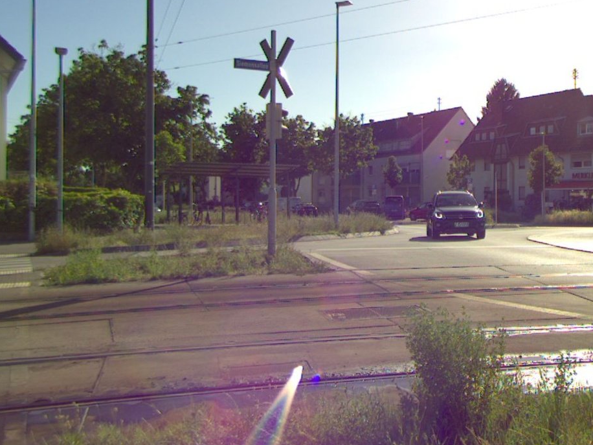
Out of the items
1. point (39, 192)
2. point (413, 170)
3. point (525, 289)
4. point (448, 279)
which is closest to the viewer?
point (525, 289)

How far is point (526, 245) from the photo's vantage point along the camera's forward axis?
1540 cm

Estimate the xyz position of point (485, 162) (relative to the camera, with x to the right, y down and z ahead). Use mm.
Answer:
(19067, -5768, 62274)

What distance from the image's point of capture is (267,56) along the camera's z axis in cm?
1353

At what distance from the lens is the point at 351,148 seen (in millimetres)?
68414

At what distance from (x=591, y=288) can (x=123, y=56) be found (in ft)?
141

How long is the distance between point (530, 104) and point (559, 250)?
168ft

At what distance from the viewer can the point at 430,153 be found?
7216 cm

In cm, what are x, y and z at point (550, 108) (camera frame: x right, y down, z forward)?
(2418, -1042, 5744)

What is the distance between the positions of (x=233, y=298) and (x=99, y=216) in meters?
16.1

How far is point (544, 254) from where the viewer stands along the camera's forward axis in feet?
43.8

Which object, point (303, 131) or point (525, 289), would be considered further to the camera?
point (303, 131)

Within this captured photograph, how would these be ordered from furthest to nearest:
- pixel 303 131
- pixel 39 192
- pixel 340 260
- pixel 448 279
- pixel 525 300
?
pixel 303 131 → pixel 39 192 → pixel 340 260 → pixel 448 279 → pixel 525 300

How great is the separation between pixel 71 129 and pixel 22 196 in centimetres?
2714

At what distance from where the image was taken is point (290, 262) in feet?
40.8

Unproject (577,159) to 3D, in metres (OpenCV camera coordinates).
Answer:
(24.03, -5.19, 51.24)

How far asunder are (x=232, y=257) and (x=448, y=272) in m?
4.58

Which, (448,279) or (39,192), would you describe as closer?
(448,279)

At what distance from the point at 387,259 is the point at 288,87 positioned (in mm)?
4037

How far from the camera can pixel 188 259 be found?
44.8 feet

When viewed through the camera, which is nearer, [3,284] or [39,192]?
[3,284]

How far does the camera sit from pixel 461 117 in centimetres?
7412

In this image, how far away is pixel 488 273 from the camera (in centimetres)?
1092
